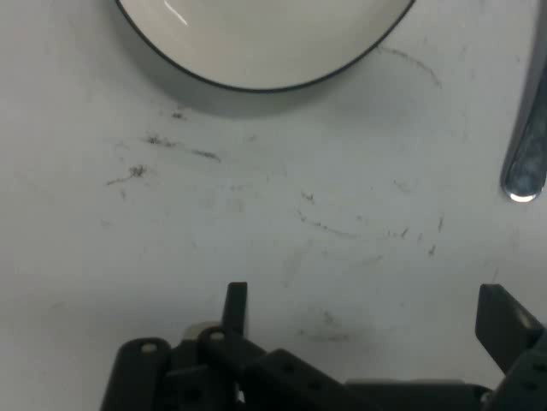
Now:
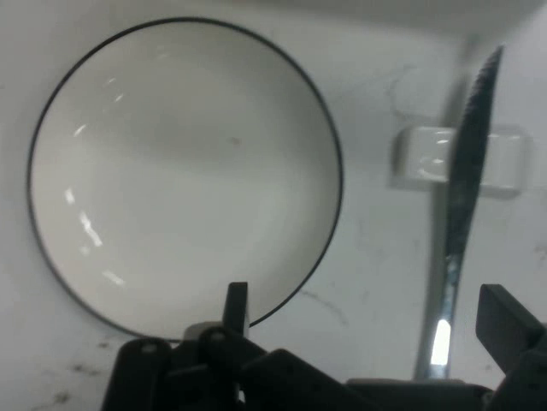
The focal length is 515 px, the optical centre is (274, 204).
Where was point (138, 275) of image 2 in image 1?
[212, 35]
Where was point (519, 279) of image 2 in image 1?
out of view
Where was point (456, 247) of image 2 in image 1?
out of view
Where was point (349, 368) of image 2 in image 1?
[439, 133]
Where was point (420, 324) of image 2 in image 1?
[521, 82]
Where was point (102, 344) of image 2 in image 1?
[175, 115]
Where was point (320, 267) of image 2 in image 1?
[411, 21]
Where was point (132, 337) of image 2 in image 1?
[207, 107]
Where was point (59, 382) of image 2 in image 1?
[134, 154]
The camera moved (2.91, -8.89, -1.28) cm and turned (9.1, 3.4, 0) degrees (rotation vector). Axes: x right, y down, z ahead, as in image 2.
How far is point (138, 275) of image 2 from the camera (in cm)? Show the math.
Same point in image 1: (212, 35)
Lens distortion: small
With the camera's turn undone = (212, 35) rotated by (-9.1, -3.4, 0) degrees = (184, 121)
Shift in y = 121 - 275 = -154 px
Pixels from centre = 121 - 204 = -83 px
Depth = (focal length * move down - pixels from centre * move ahead) / shift = (515 * (-8.89) - (-83) * (-1.28)) / (-154) = (-4578.35 - 106.24) / (-154) = -4684.59 / (-154) = 30.4 cm
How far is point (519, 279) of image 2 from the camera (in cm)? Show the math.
Same point in image 1: out of view, so can't triangulate
Depth ~ 29.6 cm
